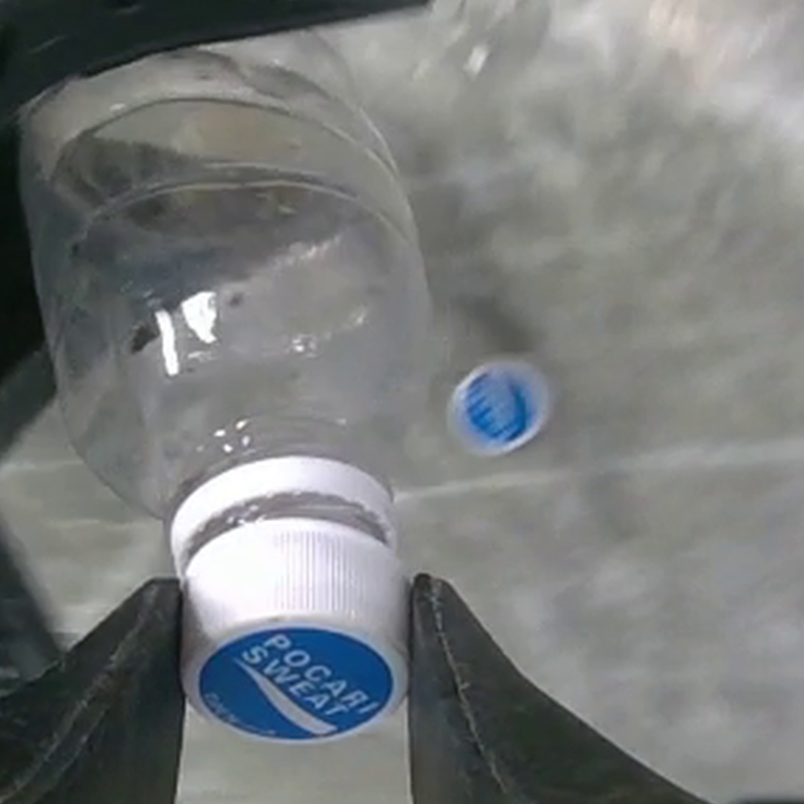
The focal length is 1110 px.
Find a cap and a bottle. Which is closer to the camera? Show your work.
Cap: at (296, 588), depth: about 13.3 cm
Bottle: at (234, 293), depth: about 16.0 cm
Compare the depths: 13.3 < 16.0
Closer: cap
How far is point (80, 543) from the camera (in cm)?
44.2
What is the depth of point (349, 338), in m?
0.160
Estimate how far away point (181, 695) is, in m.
0.139
